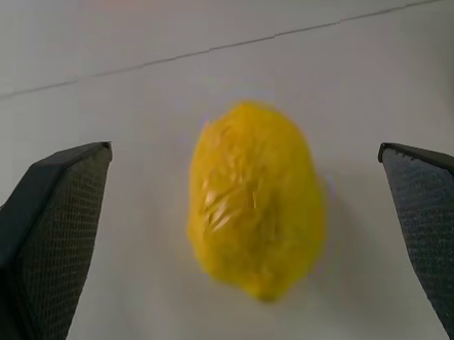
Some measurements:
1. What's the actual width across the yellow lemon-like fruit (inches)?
1.8 inches
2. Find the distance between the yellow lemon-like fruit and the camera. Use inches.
5.1 inches
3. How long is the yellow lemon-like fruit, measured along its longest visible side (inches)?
2.7 inches
